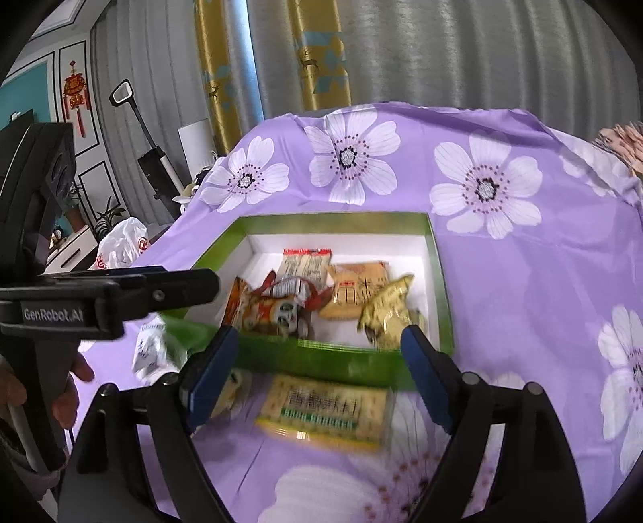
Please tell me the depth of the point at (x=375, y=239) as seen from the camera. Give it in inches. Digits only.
12.7
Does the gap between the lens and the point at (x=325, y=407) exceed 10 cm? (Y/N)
Y.
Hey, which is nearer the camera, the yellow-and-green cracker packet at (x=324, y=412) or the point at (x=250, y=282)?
yellow-and-green cracker packet at (x=324, y=412)
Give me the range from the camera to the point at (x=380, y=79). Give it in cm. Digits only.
69.6
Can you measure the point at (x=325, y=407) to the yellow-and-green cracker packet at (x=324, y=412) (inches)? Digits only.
0.2
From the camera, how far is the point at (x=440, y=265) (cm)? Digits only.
20.3
